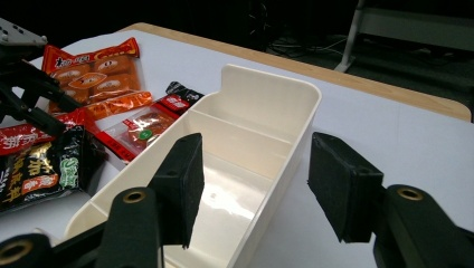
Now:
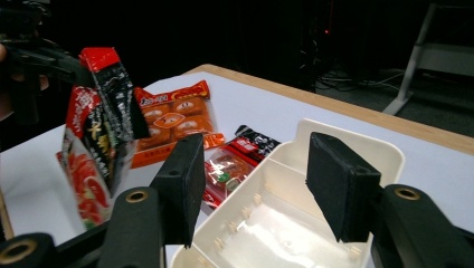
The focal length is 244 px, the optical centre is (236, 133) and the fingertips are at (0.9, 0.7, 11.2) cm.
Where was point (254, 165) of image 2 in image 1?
[176, 119]
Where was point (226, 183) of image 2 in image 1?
[147, 141]
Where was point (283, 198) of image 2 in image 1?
[210, 151]
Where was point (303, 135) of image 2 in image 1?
[228, 83]
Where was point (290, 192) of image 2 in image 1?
[215, 144]
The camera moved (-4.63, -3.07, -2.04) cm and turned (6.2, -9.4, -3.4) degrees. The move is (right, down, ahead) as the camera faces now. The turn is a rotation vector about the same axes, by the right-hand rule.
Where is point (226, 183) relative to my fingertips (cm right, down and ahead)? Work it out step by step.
In image 1: (147, 141)
Lens distortion: small
Corrected for the turn = (147, 141) rotated by (-6.2, 9.4, 3.4) degrees = (189, 163)
Shift in x = 189 - 226 = -37 px
Pixels from centre = 189 - 236 = -47 px
Depth = (focal length · move right - pixels from centre · move ahead) / shift = (244 · (-4.63) - (-47) · (-2.04)) / (-37) = (-1129.72 - 95.88) / (-37) = -1225.6 / (-37) = 33.1 cm
Right of the camera = (x - centre x) · depth / focal length = (226 - 236) · 33.1 / 244 = -1.4 cm
Down from the camera = (y - centre y) · depth / focal length = (183 - 133) · 33.1 / 244 = 6.8 cm
From the fingertips = (right, down, depth) - fingertips = (-1.4, 6.8, 33.1) - (0.9, 0.7, 11.2) = (-2.3, 6.1, 21.9) cm
If I closed now, would that point be between the fingertips? no
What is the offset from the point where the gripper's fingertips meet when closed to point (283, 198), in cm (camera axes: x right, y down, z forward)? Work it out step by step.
In image 1: (210, 151)
Lens distortion: small
Corrected for the turn = (210, 151) rotated by (-6.2, 9.4, 3.4) degrees = (248, 177)
Shift in x = 248 - 283 = -35 px
Pixels from centre = 248 - 236 = 12 px
Depth = (focal length · move right - pixels from centre · move ahead) / shift = (244 · (-4.63) - 12 · (-2.04)) / (-35) = (-1129.72 - (-24.48)) / (-35) = -1105.24 / (-35) = 31.6 cm
Right of the camera = (x - centre x) · depth / focal length = (283 - 236) · 31.6 / 244 = 6.1 cm
Down from the camera = (y - centre y) · depth / focal length = (198 - 133) · 31.6 / 244 = 8.4 cm
From the fingertips = (right, down, depth) - fingertips = (6.1, 8.4, 31.6) - (0.9, 0.7, 11.2) = (5.2, 7.7, 20.4) cm
If I closed now, would that point be between the fingertips? no
